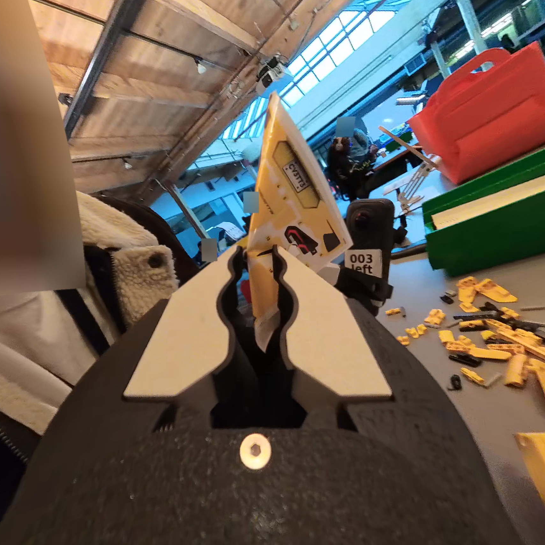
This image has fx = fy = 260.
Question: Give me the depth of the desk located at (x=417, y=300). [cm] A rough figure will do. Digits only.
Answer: 49

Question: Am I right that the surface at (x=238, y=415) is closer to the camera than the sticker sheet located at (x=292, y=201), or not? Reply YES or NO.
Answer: NO

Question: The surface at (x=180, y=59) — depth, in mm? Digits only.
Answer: 3686

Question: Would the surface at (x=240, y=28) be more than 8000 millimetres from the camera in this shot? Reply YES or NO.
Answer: NO

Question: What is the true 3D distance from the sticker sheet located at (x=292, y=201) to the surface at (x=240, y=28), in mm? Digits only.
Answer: 5037

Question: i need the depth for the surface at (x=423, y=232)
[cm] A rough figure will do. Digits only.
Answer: 73

